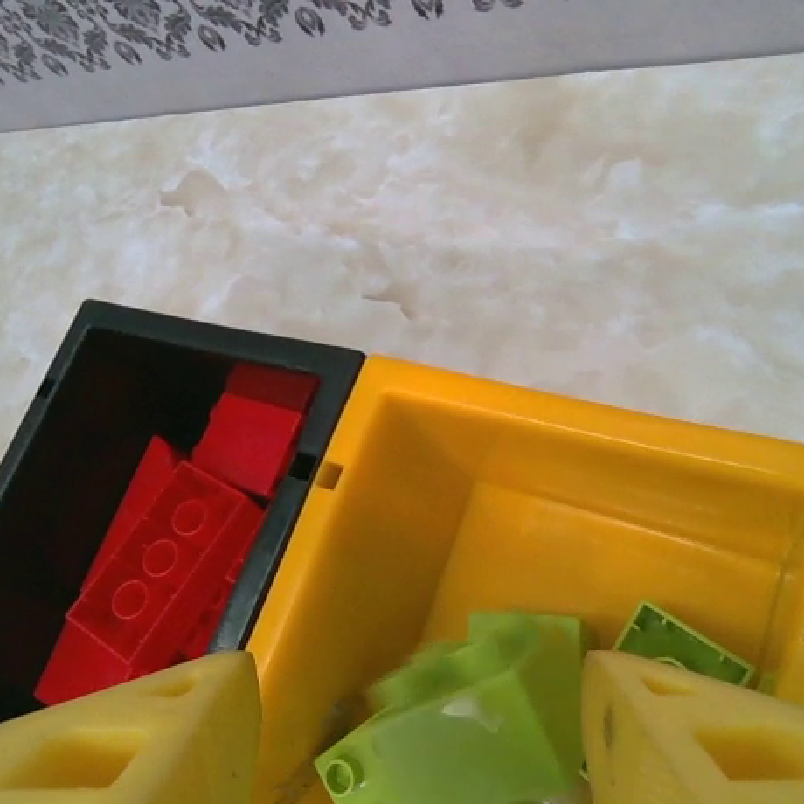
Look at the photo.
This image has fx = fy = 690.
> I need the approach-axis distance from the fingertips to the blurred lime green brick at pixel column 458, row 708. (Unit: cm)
About 5.0cm, forward only.
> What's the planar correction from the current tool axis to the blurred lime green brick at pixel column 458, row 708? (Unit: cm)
Shift 1.0cm right and 6.0cm down.
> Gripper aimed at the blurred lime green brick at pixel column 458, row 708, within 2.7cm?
no
